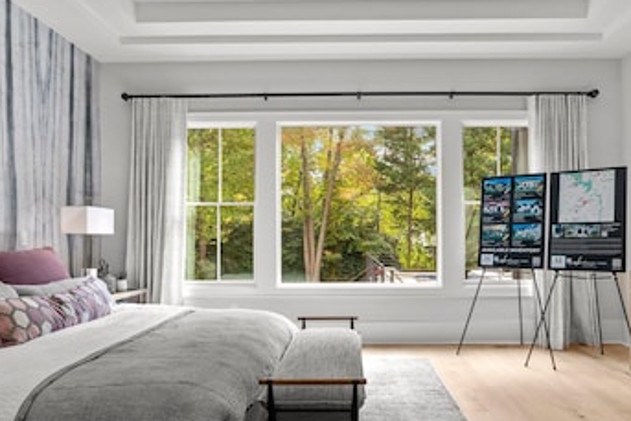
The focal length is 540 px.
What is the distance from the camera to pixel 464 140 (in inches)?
210

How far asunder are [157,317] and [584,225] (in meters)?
3.33

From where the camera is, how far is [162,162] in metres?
5.24

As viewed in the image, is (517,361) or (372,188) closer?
(517,361)

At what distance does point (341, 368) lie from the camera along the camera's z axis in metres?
2.33

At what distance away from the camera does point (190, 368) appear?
210cm

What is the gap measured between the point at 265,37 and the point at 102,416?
3.73 m

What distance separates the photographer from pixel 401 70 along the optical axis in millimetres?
5202

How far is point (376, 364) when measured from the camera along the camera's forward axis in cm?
431

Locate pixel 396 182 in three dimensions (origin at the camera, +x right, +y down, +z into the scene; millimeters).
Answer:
(832, -273, 5495)

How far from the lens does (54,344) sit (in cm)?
252

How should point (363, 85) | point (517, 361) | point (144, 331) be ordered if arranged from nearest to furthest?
point (144, 331)
point (517, 361)
point (363, 85)

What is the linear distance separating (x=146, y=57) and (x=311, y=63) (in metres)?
1.56

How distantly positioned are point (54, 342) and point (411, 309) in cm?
338

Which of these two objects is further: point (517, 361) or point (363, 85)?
point (363, 85)

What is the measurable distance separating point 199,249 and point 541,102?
360cm

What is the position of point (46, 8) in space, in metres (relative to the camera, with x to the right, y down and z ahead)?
(-1.96, -1.48, 4.16)

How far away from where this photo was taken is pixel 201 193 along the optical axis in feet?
18.0

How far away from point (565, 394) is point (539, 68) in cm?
311

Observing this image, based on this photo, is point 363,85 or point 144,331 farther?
point 363,85

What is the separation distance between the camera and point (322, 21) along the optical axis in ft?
14.6

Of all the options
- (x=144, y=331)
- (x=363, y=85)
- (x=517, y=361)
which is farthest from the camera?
(x=363, y=85)

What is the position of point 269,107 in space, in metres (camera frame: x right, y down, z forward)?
(-0.43, -0.98, 5.30)
